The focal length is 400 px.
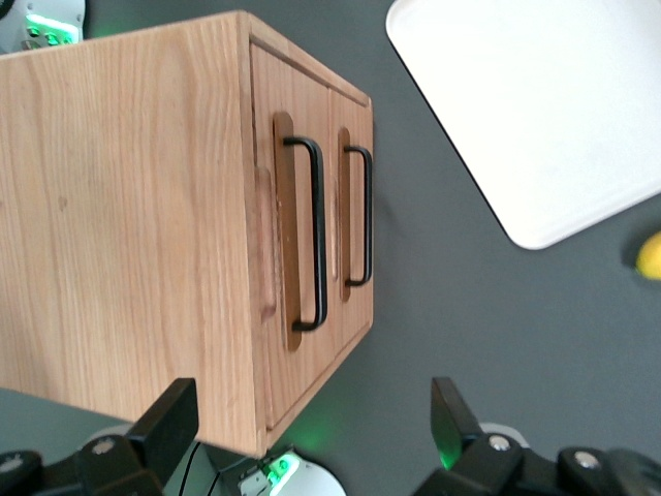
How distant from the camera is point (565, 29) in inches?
18.58

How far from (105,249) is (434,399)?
0.322 metres

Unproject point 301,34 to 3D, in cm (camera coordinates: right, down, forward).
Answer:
(-5.2, -32.5, 60.1)

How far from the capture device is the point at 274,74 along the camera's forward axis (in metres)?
0.318

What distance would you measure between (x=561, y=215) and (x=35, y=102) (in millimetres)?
581

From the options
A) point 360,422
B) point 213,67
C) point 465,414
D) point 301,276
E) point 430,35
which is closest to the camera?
point 465,414

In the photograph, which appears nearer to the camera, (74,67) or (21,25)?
(74,67)

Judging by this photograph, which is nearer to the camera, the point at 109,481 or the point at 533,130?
the point at 109,481

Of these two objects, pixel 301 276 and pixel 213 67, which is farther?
pixel 301 276

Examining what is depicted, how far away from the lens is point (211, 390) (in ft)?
1.074

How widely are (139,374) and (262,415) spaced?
0.125 m

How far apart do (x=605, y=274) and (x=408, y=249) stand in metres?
0.253

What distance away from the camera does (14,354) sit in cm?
42.8

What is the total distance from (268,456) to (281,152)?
2.136ft

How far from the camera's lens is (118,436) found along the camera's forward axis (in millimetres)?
101

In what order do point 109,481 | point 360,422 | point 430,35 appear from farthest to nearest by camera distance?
point 360,422 > point 430,35 > point 109,481

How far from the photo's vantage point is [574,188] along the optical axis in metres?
0.494

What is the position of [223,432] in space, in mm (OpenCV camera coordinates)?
(-93, 154, 330)

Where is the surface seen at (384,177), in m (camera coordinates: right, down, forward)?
(0.073, -0.105, 0.588)

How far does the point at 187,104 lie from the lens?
0.292m

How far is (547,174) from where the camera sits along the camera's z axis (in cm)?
50.2

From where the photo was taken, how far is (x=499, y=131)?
0.516m

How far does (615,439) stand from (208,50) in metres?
0.656
